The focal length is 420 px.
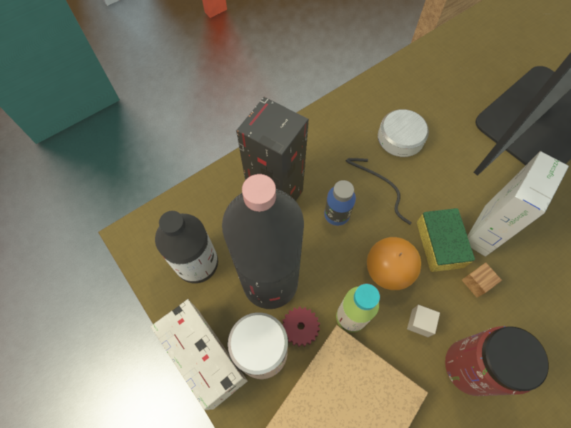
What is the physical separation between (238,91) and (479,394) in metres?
1.593

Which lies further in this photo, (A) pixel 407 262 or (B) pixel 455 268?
(B) pixel 455 268

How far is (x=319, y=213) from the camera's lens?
706 mm

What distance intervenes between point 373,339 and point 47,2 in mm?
1453

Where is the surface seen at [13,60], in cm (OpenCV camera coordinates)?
(-93.0, -52.4, 142.5)

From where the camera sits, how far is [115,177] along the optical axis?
167.6 cm

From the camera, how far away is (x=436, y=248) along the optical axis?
2.093ft

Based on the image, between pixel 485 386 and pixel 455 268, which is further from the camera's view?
pixel 455 268

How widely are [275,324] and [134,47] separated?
185.5cm

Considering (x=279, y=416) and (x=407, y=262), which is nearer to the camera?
(x=279, y=416)

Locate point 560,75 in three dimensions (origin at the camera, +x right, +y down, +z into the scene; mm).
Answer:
(279, -141, 421)

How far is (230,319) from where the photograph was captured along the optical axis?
2.076ft

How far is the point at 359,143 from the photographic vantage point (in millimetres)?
765

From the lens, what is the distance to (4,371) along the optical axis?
4.499 ft

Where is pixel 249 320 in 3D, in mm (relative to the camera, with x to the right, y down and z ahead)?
(-45, 134, 524)

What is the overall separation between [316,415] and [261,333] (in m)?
0.141

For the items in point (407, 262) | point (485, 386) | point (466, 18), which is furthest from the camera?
point (466, 18)

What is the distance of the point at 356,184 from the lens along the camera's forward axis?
2.394 feet

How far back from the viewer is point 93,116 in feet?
5.907

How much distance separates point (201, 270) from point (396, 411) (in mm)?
330

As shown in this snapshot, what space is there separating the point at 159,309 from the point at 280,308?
186mm

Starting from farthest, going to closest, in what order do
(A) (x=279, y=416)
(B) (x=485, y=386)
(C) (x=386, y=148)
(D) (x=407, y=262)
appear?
(C) (x=386, y=148) → (D) (x=407, y=262) → (A) (x=279, y=416) → (B) (x=485, y=386)

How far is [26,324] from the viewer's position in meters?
1.433
